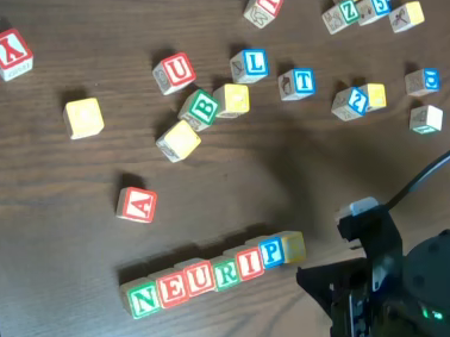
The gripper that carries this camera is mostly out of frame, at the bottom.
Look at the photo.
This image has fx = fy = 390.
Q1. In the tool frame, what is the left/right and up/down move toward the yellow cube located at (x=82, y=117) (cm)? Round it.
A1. 9 centimetres to the left, 3 centimetres down

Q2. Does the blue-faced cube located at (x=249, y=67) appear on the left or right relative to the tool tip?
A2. Right

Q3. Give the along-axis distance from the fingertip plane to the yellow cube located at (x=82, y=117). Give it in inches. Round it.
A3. About 11 inches

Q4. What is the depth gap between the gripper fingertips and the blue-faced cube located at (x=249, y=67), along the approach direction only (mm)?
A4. About 381 millimetres

